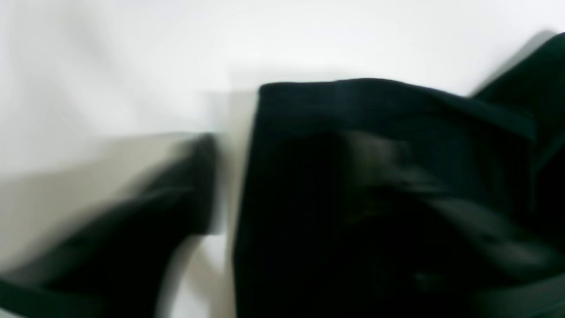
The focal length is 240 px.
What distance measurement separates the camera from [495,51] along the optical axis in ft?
0.486

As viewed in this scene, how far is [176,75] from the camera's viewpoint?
0.135 meters

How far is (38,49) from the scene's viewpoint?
0.132m

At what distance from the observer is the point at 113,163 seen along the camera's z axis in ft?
0.418

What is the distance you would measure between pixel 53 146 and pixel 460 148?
0.219 meters

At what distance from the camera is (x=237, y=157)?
12.0cm

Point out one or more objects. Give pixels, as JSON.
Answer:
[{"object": "folded hem", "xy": [306, 106]}]

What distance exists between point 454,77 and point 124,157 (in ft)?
0.633

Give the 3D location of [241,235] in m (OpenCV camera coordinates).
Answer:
(-0.022, 0.036, 0.116)

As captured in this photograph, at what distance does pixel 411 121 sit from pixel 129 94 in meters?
0.156

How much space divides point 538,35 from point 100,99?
0.889 feet

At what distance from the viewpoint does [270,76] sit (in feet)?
0.452

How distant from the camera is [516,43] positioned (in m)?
0.150

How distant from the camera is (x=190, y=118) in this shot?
0.435 ft

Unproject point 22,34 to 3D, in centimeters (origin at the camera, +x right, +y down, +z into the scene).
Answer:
(-15.0, -7.2, 13.2)
